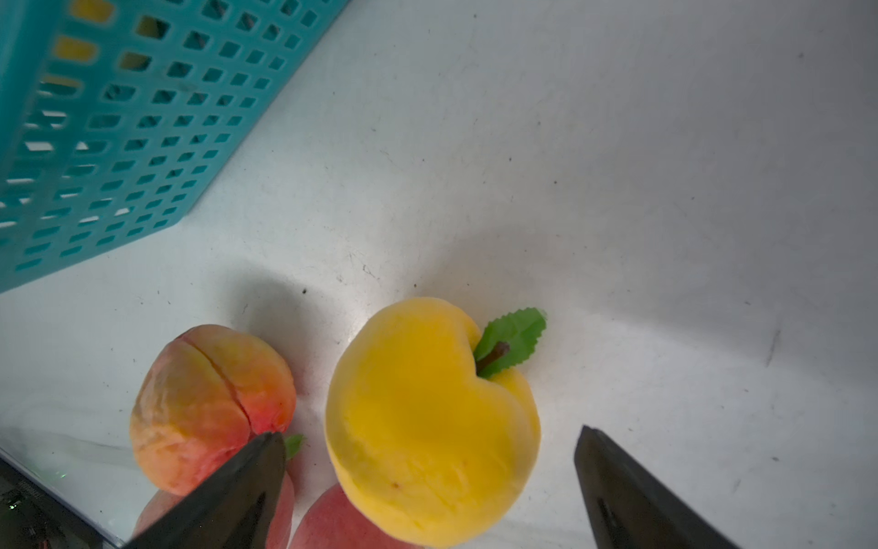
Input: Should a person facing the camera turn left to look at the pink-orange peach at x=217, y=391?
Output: no
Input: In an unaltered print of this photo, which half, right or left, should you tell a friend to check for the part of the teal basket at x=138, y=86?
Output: left
